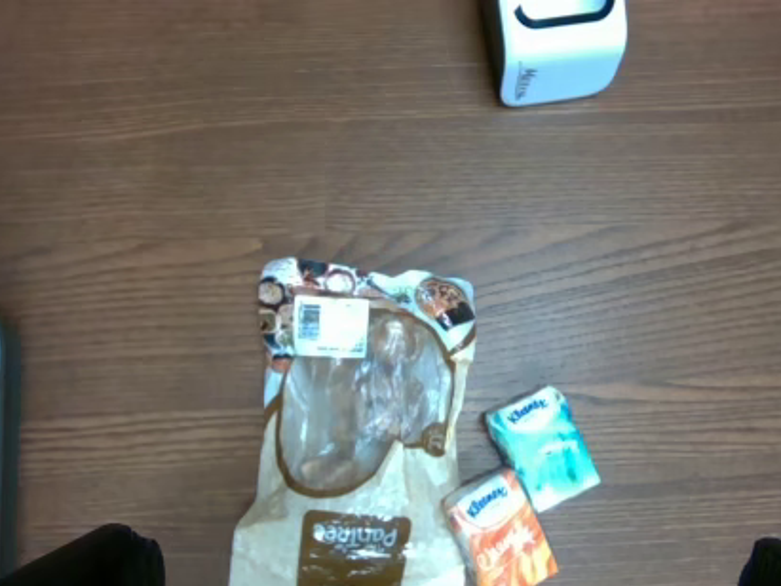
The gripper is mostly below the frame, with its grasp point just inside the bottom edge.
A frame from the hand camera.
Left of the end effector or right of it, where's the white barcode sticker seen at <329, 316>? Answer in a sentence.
It's left for the white barcode sticker seen at <329, 316>.
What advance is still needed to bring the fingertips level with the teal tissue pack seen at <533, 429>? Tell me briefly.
10.8 in along the approach axis.
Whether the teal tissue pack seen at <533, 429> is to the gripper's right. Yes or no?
Yes
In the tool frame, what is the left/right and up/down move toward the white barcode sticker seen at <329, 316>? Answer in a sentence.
To line the gripper up with the white barcode sticker seen at <329, 316> in its own frame, it should move 3.1 in left and 3.6 in down.
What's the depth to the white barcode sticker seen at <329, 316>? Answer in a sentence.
I'd say 16.1 in.
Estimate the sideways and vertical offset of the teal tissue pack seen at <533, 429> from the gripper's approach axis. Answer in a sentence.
To center the teal tissue pack seen at <533, 429> on the tool axis, the gripper moves 2.2 in right and 6.3 in down.
